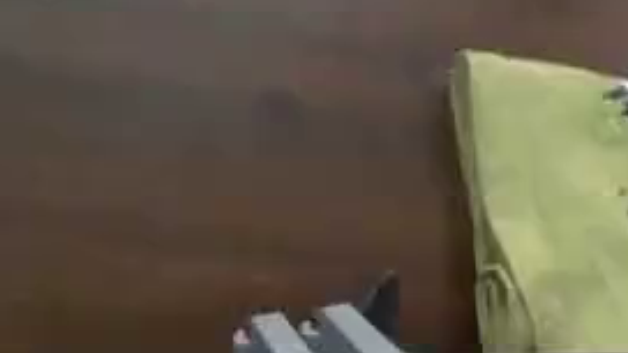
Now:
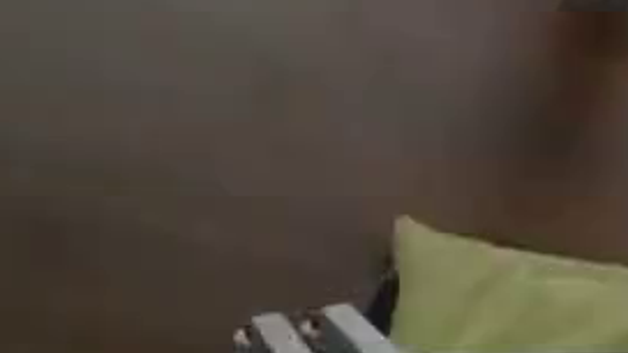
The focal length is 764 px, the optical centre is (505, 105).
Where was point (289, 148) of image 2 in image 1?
[557, 5]
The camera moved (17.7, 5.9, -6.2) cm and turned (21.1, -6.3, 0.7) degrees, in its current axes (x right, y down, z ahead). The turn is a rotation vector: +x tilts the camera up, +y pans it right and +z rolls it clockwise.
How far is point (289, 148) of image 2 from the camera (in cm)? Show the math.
In image 1: (557, 5)
Lens distortion: small
Without the rotation = (557, 5) rotated by (-21.1, 6.3, -0.7) degrees = (646, 290)
Shift in x = 646 - 289 = 357 px
Pixels from centre = 646 - 505 = 141 px
Depth = (focal length · move right - pixels from centre · move ahead) / shift = (764 · 17.7 - 141 · (-6.2)) / 357 = (13522.8 - (-874.2)) / 357 = 14397 / 357 = 40.3 cm
